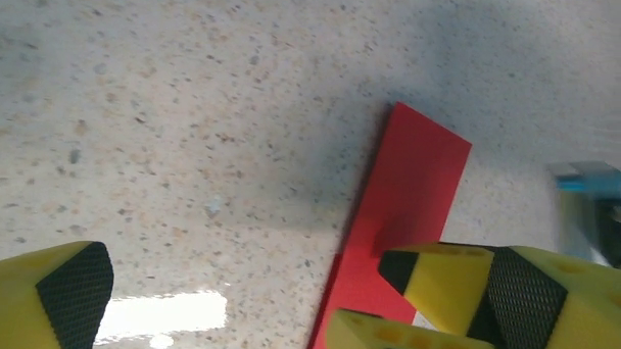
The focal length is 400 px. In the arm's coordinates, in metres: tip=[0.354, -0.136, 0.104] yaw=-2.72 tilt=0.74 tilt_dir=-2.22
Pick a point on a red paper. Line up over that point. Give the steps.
Red paper: pixel (412, 179)
Spot straight below the gripper: (160, 174)
Gap right in the image ≈ 0.165 m
Gap up in the image ≈ -0.031 m
Image right, in the arm's axes = (cos(yaw), sin(yaw)) = (cos(-2.72), sin(-2.72)) = (-0.912, -0.409)
Image up, in the arm's axes = (-sin(yaw), cos(yaw)) = (0.409, -0.912)
Move = gap right × image right + gap up × image up = 0.165 × (-0.912, -0.409) + (-0.031) × (0.409, -0.912) = (-0.163, -0.039) m
Target = tip + move = (0.354, -0.136) + (-0.163, -0.039) = (0.191, -0.175) m
Length of the move = √((-0.163)² + (-0.039)²) = 0.168 m
Lined up before moving (within 0.02 m)? 0.168 ≥ 0.02, so no
